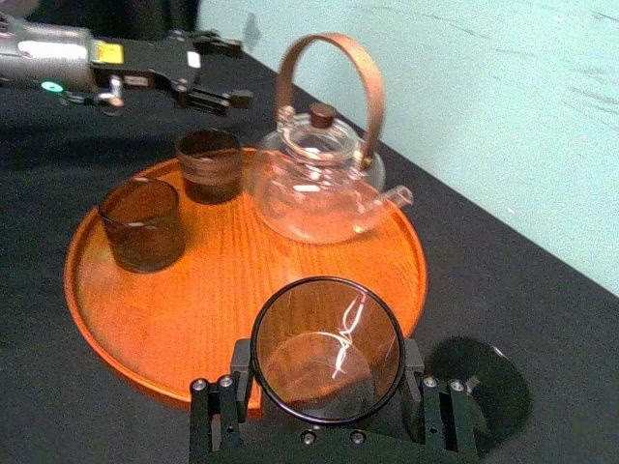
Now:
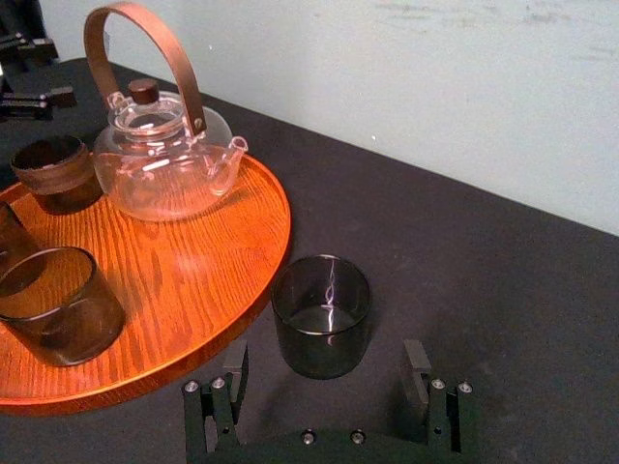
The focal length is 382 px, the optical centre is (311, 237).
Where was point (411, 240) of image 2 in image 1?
[541, 336]
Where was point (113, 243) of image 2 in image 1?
[247, 246]
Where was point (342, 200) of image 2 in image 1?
[472, 269]
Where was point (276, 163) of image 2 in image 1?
[406, 208]
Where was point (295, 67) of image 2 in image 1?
[450, 118]
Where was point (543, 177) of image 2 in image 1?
out of view
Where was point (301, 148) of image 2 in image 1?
[432, 198]
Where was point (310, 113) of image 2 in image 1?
[449, 165]
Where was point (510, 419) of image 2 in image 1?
out of view
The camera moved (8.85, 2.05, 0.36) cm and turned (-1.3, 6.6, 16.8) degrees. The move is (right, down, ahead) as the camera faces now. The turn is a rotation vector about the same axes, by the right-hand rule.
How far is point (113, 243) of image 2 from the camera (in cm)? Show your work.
Same point in image 1: (247, 246)
Lens distortion: small
With the camera's turn undone = (247, 246) rotated by (1.3, -6.6, -16.8) degrees = (206, 263)
Shift in x = 206 - 113 = 93 px
Pixels from centre = 206 - 311 = -105 px
Depth = (focal length × move right - pixels from centre × move ahead) / shift = (382 × 8.85 - (-105) × 0.36) / 93 = (3380.7 - (-37.8)) / 93 = 3418.5 / 93 = 36.8 cm
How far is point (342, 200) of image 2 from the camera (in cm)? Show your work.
Same point in image 1: (472, 269)
Lens distortion: small
With the camera's turn undone = (472, 269) rotated by (1.3, -6.6, -16.8) degrees = (424, 220)
Shift in x = 424 - 342 = 82 px
Pixels from centre = 424 - 311 = 113 px
Depth = (focal length × move right - pixels from centre × move ahead) / shift = (382 × 8.85 - 113 × 0.36) / 82 = (3380.7 - 40.68) / 82 = 3340.02 / 82 = 40.7 cm
